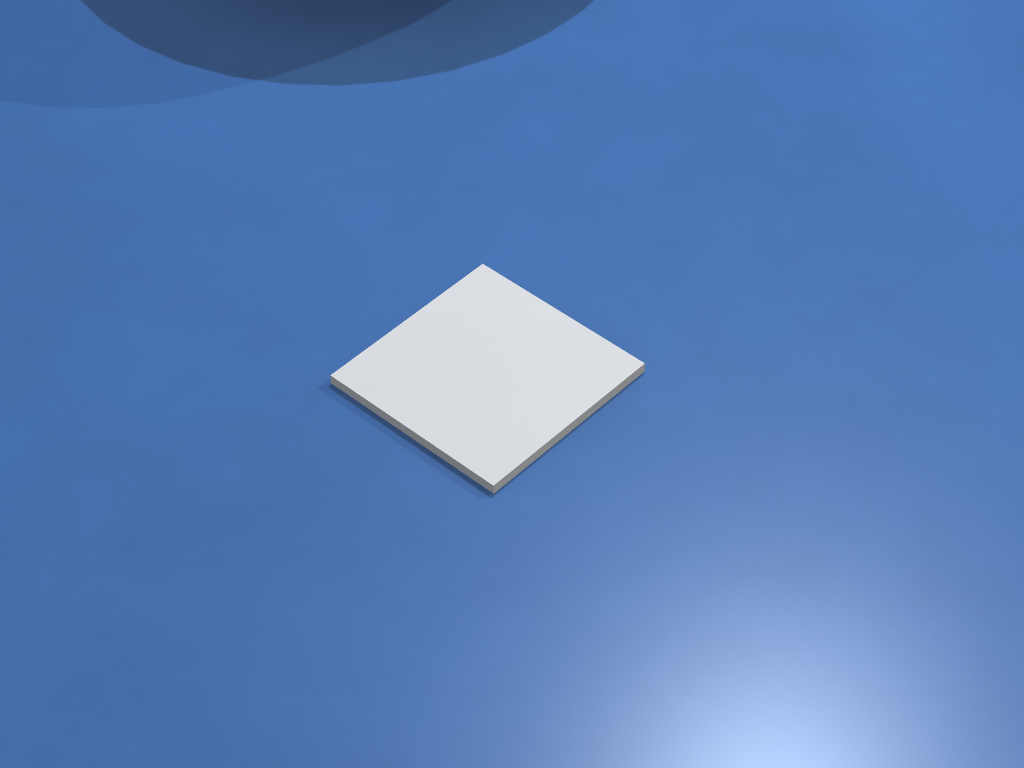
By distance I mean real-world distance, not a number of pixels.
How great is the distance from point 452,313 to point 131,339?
0.089 metres

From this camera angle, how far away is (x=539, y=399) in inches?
24.11

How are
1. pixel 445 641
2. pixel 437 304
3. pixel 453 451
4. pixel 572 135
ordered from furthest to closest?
pixel 572 135 > pixel 437 304 > pixel 453 451 > pixel 445 641

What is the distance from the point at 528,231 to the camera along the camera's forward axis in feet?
2.182

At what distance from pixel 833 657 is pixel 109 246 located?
247 millimetres

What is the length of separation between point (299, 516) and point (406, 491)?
2.9cm

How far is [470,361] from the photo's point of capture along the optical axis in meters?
0.623

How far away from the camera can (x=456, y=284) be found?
645 mm

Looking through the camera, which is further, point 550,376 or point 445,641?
point 550,376

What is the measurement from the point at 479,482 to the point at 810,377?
0.320 ft

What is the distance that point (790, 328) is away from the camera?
25.01 inches

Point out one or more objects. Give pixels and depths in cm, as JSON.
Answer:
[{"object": "tile", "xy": [488, 376], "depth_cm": 61.9}]

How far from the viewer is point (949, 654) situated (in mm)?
554

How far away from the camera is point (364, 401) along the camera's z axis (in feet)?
2.016

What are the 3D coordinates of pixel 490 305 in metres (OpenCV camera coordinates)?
(-0.006, -0.022, 0.639)

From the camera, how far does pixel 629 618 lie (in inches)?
22.17

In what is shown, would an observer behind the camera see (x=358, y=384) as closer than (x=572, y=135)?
Yes

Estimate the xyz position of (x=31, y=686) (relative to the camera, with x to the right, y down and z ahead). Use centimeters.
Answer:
(-11.6, 7.3, 55.1)
